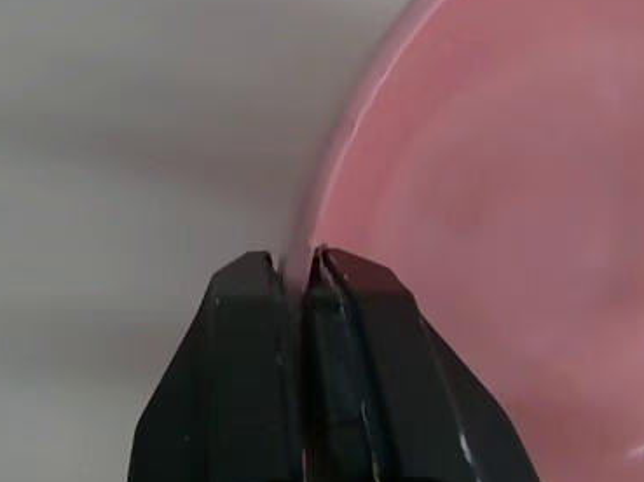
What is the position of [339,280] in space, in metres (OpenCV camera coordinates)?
(0.002, 0.005, 0.083)

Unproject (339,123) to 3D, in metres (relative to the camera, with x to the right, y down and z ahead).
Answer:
(0.002, -0.015, 0.088)

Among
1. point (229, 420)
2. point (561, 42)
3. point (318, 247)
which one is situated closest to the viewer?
point (229, 420)

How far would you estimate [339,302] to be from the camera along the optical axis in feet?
0.260

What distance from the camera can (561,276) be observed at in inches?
5.64

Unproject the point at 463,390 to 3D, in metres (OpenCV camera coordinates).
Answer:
(0.013, 0.014, 0.071)

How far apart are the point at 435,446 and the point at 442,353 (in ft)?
0.042

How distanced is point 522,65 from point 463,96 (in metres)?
0.012

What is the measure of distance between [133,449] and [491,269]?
0.091m

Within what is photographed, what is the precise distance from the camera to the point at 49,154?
0.134 m

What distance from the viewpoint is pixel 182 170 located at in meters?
0.141

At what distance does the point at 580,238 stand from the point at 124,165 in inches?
3.61

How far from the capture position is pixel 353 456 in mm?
65

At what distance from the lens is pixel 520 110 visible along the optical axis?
0.129 m

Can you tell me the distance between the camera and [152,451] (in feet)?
0.207

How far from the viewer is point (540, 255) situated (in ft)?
0.463

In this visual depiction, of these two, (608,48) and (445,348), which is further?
(608,48)

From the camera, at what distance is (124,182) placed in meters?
0.138

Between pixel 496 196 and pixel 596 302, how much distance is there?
0.032m

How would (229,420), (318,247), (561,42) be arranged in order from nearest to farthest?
1. (229,420)
2. (318,247)
3. (561,42)

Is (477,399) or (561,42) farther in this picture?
(561,42)

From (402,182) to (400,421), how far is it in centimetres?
6.6

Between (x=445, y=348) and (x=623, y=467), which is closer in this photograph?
(x=445, y=348)
